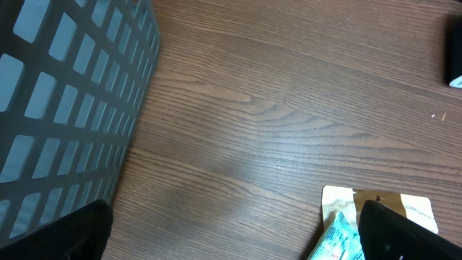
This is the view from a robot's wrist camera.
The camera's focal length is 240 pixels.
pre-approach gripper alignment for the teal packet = right by 138 mm; down by 191 mm
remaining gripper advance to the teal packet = 131 mm
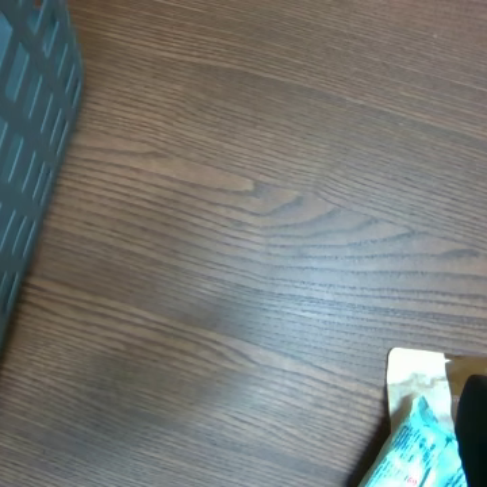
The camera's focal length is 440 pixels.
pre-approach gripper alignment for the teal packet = right by 138 mm; down by 191 mm
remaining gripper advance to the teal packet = 131 mm
